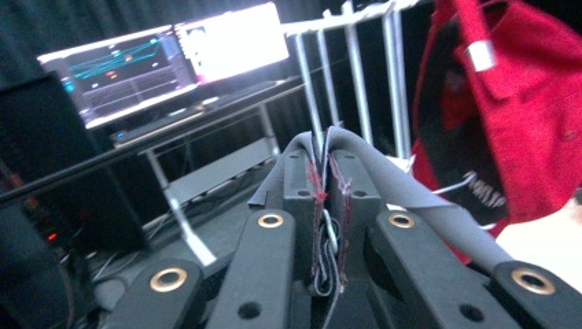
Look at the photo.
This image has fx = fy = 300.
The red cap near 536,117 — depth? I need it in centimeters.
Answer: about 25.2 centimeters
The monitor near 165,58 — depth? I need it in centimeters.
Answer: about 158.9 centimeters
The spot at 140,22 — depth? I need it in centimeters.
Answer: about 187.6 centimeters
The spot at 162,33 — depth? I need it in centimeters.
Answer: about 156.7 centimeters
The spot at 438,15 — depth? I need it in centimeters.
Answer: about 28.0 centimeters
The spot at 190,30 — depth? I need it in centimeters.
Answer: about 163.7 centimeters
